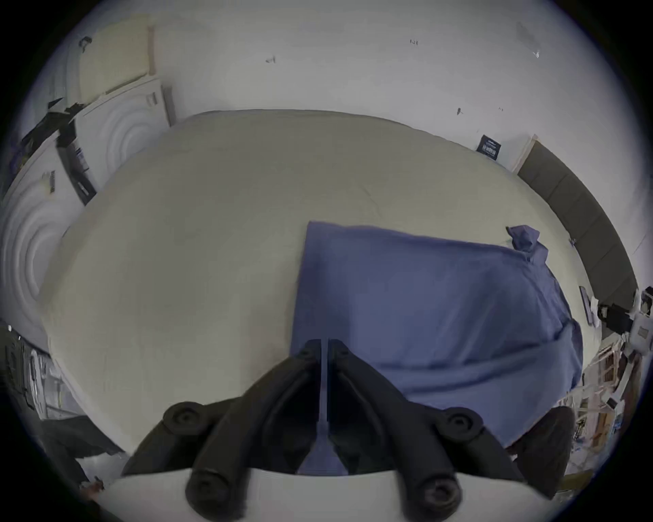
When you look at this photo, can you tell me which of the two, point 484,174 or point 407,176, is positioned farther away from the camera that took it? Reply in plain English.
Point 484,174 is the more distant one.
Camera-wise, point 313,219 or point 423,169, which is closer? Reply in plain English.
Point 313,219, I think.
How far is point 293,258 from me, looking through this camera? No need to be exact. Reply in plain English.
Estimated at 231mm.
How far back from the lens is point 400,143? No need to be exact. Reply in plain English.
Point 400,143 sits about 534mm away.
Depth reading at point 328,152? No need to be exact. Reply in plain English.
407mm or so.
